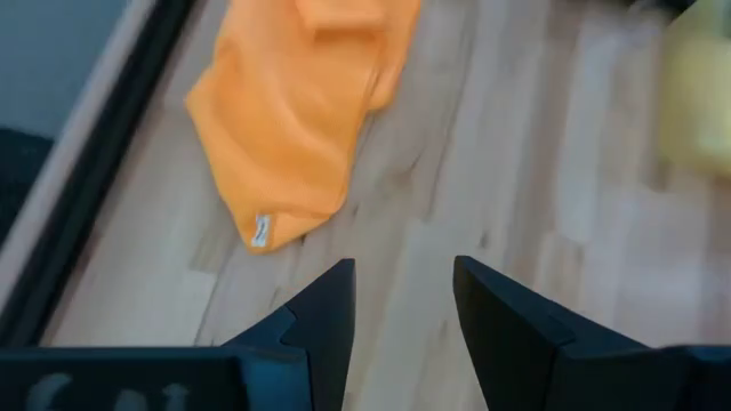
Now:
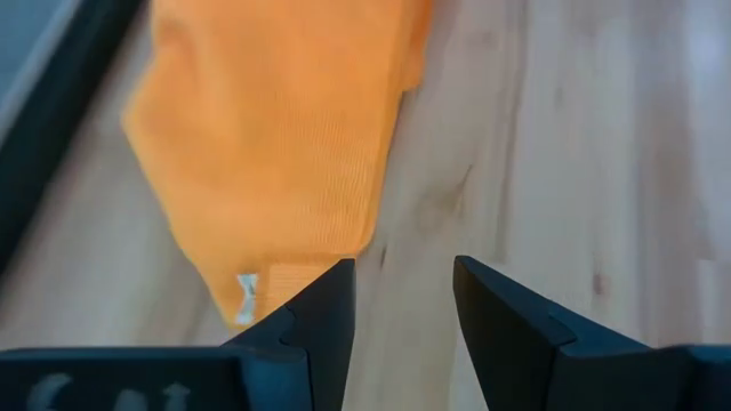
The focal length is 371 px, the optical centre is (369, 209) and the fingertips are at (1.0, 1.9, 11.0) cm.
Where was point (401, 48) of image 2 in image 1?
[375, 77]
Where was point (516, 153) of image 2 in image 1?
[449, 151]
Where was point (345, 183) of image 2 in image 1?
[329, 162]
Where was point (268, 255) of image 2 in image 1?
[276, 206]
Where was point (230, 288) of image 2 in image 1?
[249, 224]
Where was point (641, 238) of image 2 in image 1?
[515, 215]
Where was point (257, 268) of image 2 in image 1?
[269, 212]
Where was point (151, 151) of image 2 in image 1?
[205, 127]
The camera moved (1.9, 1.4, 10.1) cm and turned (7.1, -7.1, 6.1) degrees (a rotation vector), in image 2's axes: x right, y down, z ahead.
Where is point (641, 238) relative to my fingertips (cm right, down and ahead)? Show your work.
Match in image 1: (515, 215)
Lens distortion: small
Corrected for the turn = (515, 215) rotated by (-7.1, 7.1, -6.1) degrees = (575, 244)
Shift in x = 575 - 641 = -66 px
Pixels from centre = 575 - 369 = 206 px
Depth = (focal length * move right - pixels from centre * move ahead) / shift = (371 * 1.9 - 206 * 10.1) / (-66) = (704.9 - 2080.6) / (-66) = -1375.7 / (-66) = 20.8 cm
Right of the camera: about 15.4 cm
Down from the camera: about 1.6 cm
From the fingertips = (right, down, depth) - fingertips = (15.4, 1.6, 20.8) - (1.0, 1.9, 11.0) = (14.4, -0.3, 9.8) cm
Would closing now pinch that exact spot? no
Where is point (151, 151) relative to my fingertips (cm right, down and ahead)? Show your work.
Match in image 1: (205, 127)
Lens distortion: small
Corrected for the turn = (205, 127) rotated by (-7.1, 7.1, -6.1) degrees = (255, 191)
Shift in x = 255 - 151 = 104 px
Pixels from centre = 255 - 369 = -114 px
Depth = (focal length * move right - pixels from centre * move ahead) / shift = (371 * 1.9 - (-114) * 10.1) / 104 = (704.9 - (-1151.4)) / 104 = 1856.3 / 104 = 17.8 cm
Right of the camera = (x - centre x) * depth / focal length = (151 - 369) * 17.8 / 371 = -10.5 cm
Down from the camera = (y - centre y) * depth / focal length = (151 - 209) * 17.8 / 371 = -2.8 cm
From the fingertips = (right, down, depth) - fingertips = (-10.5, -2.8, 17.8) - (1.0, 1.9, 11.0) = (-11.5, -4.7, 6.8) cm
Would closing now pinch that exact spot? no
